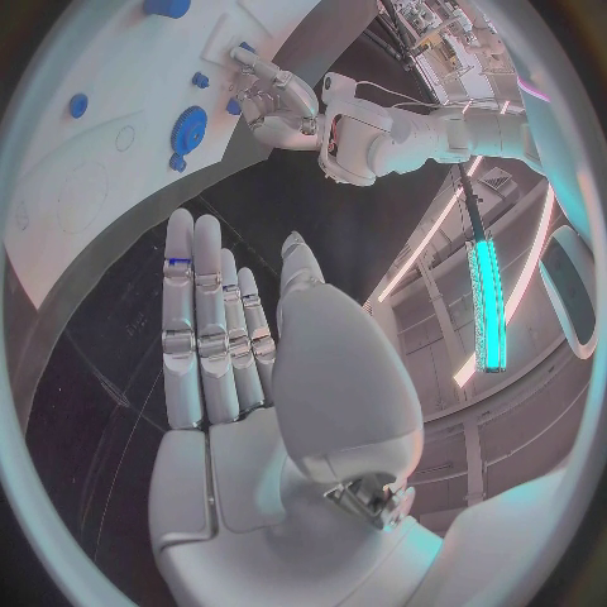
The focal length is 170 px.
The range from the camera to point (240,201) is 95.1 cm.
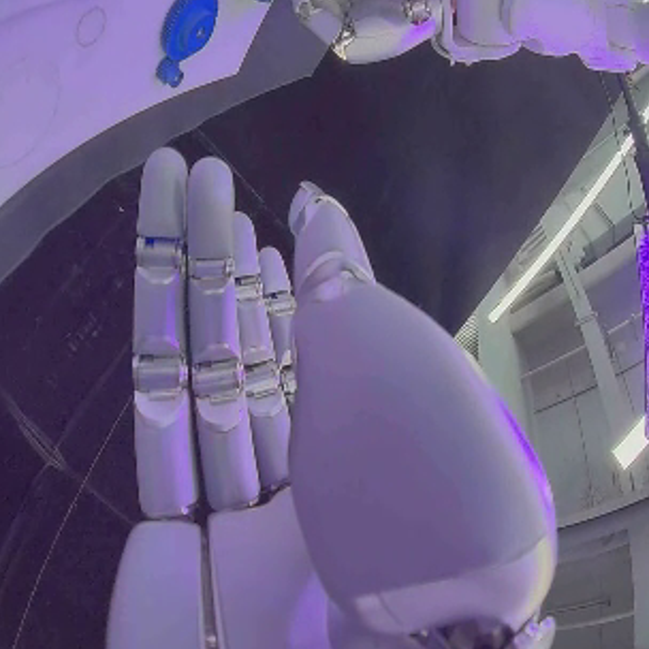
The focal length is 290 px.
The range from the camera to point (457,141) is 100.2 cm.
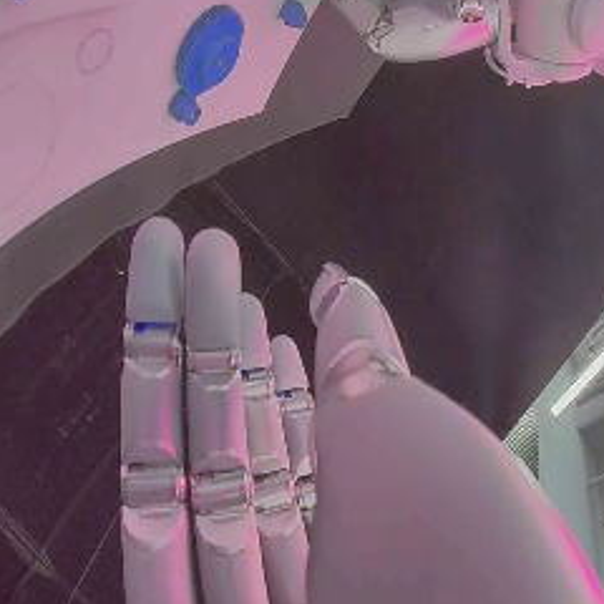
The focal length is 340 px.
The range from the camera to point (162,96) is 25.0 cm.
